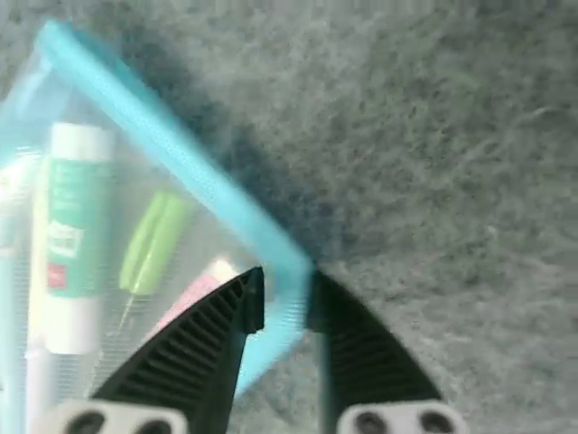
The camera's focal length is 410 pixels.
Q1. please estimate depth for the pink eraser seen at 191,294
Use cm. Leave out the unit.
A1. 14.9

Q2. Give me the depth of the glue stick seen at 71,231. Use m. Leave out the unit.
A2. 0.148

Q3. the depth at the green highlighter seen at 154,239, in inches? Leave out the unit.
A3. 5.8

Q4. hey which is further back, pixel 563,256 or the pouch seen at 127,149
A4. pouch seen at 127,149

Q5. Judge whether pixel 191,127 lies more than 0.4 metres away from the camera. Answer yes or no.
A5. No

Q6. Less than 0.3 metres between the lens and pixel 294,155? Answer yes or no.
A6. Yes

